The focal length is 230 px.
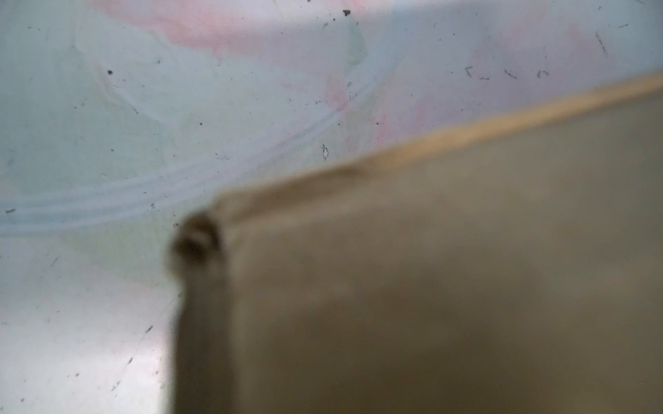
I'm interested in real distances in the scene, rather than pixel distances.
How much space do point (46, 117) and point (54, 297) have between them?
0.086 meters

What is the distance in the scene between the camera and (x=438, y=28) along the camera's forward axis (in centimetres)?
14.9

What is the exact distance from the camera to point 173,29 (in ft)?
0.418

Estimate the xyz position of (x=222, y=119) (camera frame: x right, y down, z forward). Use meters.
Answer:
(-0.056, -0.056, 0.130)

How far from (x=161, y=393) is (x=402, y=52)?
0.756 ft

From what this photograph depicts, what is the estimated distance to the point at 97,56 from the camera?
0.400ft

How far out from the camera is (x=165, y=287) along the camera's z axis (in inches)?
4.92

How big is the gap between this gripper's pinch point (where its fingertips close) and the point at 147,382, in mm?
100

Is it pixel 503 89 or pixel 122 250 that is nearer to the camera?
pixel 122 250

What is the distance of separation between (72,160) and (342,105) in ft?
0.478

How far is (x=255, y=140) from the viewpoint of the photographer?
0.132m

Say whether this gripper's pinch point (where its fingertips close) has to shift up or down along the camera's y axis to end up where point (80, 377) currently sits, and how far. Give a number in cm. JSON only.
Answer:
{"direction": "down", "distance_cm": 2.1}

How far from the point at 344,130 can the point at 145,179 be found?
11.3 centimetres

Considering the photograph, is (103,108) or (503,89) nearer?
(103,108)

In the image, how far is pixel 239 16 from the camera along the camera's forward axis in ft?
0.434

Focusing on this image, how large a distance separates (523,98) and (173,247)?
0.778 ft

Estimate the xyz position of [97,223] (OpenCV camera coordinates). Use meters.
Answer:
(-0.117, -0.002, 0.121)

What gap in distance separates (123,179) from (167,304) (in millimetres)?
66

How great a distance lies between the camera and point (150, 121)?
12.5cm

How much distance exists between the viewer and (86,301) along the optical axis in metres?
0.120

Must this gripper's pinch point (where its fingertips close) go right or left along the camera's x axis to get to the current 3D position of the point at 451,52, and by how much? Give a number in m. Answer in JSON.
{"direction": "right", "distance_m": 0.084}

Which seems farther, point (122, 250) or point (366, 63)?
point (366, 63)

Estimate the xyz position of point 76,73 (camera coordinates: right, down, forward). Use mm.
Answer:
(-127, -74, 120)

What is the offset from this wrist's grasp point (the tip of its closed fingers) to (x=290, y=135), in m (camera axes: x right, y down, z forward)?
(-0.018, -0.100, 0.041)

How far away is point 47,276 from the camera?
117mm
